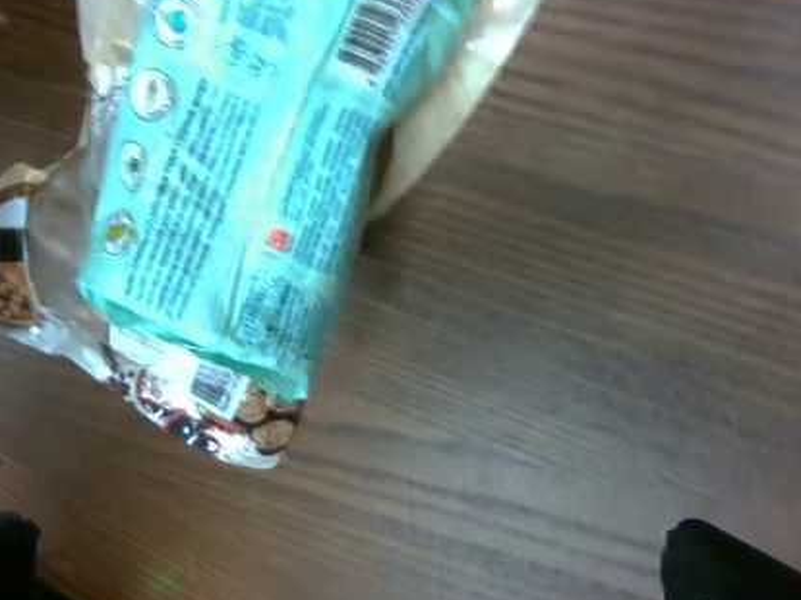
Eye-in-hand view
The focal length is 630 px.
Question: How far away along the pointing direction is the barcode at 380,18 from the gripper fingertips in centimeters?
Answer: 9.0 centimetres

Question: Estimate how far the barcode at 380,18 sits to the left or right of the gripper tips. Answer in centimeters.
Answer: right by 0.3 centimetres

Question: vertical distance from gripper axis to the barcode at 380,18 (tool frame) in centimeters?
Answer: up by 7.4 centimetres

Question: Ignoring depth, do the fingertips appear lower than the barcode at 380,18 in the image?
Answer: yes

